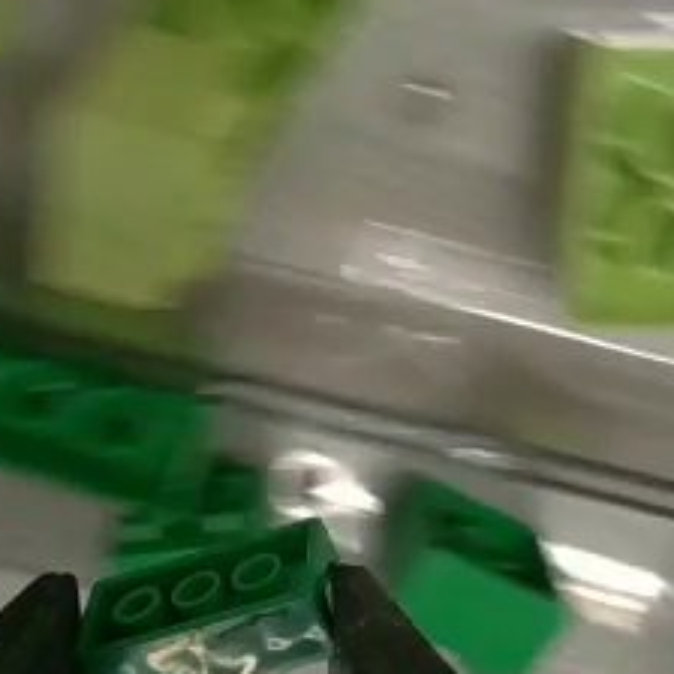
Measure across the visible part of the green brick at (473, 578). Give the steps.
Physical span ≈ 4.4 cm
Edges: (388, 510), (553, 642)
Span in pixels = √((553 - 388)² + (642 - 510)²) = 211 px
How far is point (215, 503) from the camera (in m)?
0.231
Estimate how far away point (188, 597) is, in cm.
14.2
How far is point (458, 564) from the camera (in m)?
0.219
